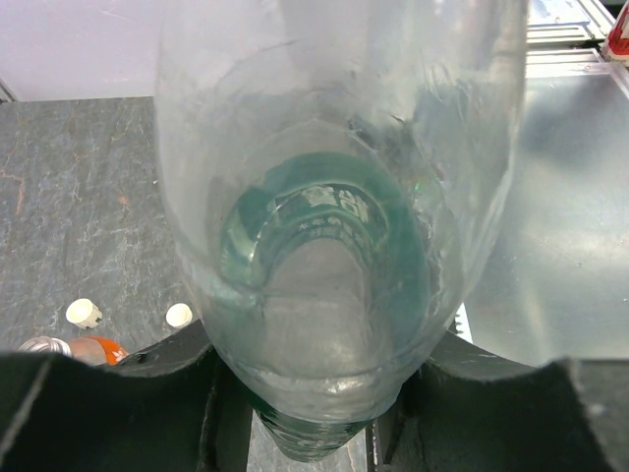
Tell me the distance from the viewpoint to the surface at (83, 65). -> 74.8 cm.
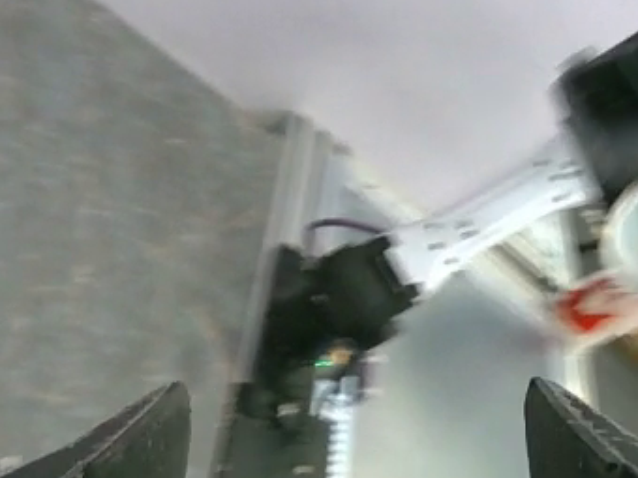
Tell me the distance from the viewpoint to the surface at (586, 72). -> 24.1 cm.
